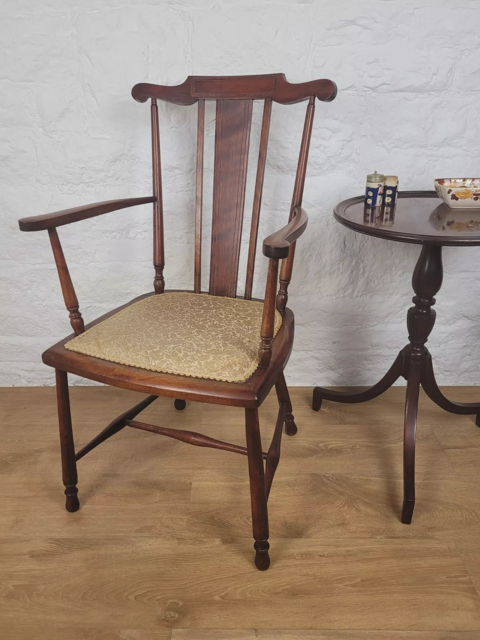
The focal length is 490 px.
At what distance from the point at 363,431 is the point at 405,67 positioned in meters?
1.22

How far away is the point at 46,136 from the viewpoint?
1703mm

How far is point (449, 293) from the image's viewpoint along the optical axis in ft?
6.17

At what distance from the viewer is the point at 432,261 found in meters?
1.40

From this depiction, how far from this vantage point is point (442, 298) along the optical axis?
6.20ft

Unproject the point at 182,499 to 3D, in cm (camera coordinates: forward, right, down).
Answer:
(141, -17, 52)

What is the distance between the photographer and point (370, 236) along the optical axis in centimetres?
180

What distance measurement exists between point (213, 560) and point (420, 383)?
841 millimetres

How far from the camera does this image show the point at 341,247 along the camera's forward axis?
5.96 feet

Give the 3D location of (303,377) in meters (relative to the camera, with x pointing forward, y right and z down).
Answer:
(2.00, 0.26, 0.23)

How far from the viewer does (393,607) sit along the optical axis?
1.10 meters

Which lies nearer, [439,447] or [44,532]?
[44,532]

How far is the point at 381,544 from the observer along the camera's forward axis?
1.26 metres

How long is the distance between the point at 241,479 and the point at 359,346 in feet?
2.50

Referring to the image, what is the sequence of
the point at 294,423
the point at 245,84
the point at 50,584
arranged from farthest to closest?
1. the point at 294,423
2. the point at 245,84
3. the point at 50,584

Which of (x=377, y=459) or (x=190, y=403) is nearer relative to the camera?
(x=377, y=459)

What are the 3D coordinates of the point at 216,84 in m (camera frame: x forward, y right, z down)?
(1.40, -0.07, -0.67)

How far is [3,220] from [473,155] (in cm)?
170

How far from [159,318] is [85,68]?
95cm

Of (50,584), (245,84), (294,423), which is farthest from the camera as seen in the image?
(294,423)

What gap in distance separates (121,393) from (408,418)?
111 centimetres

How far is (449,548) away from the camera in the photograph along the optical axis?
4.07 feet

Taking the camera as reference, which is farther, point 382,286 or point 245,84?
point 382,286
